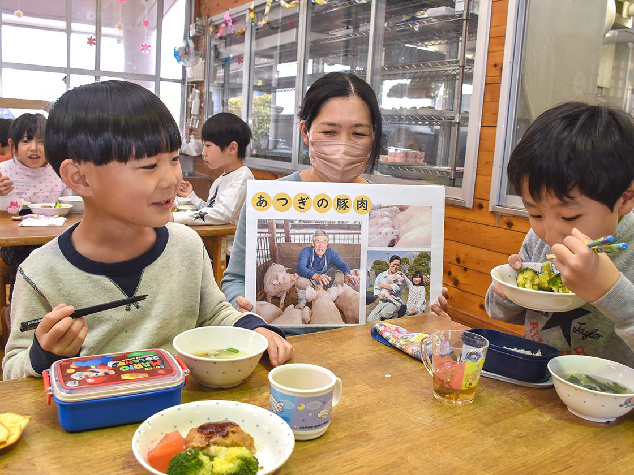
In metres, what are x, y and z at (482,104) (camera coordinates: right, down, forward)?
(1.04, -0.84, 3.27)

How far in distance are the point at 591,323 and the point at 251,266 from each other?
32.8 inches

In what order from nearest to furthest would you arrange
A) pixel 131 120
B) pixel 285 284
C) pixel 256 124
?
pixel 131 120 < pixel 285 284 < pixel 256 124

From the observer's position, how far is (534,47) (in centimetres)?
302

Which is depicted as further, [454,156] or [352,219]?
[454,156]

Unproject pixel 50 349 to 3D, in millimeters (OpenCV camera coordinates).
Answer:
(-465, 196, 910)

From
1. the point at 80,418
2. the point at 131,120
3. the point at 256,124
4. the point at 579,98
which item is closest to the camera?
the point at 80,418

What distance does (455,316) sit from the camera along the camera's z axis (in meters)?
3.60

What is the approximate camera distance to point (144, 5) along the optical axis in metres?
7.59

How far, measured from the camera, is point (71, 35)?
7.19 meters

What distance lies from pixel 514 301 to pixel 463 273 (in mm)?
2516

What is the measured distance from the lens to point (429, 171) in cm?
374

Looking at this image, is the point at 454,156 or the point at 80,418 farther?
the point at 454,156

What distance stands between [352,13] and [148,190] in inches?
162

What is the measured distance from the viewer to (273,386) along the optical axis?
813mm

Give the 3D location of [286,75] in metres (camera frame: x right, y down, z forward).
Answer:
(-0.33, -1.78, 5.71)

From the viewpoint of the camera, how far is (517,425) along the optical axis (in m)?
0.88

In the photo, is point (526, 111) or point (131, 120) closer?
point (131, 120)

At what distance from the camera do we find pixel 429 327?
1345 millimetres

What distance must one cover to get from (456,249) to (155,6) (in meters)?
6.26

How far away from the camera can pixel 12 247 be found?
3000 mm

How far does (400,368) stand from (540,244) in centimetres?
58

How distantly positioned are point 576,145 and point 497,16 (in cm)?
245
